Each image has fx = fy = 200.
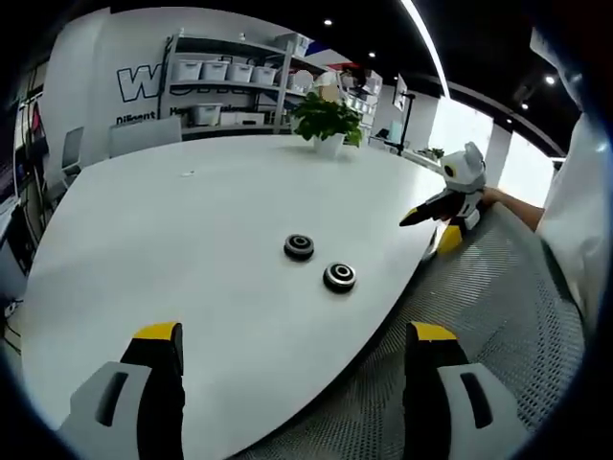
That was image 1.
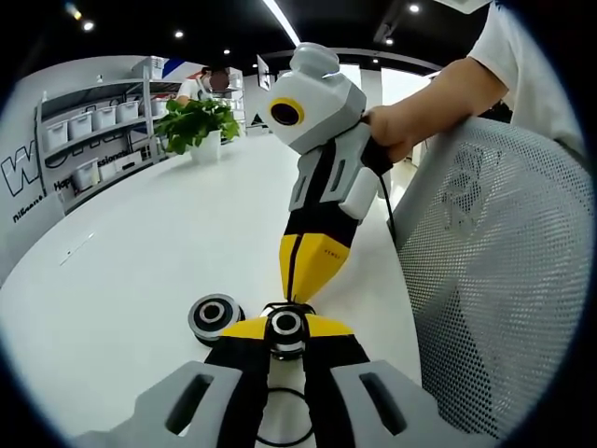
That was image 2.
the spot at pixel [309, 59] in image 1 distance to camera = 271cm
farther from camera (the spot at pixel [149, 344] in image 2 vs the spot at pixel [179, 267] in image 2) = The spot at pixel [179, 267] in image 2
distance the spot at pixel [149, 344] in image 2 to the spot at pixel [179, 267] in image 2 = 10cm
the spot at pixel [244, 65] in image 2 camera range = 393cm
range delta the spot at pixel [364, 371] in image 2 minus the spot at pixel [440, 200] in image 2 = -13cm
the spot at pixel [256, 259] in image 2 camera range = 21cm
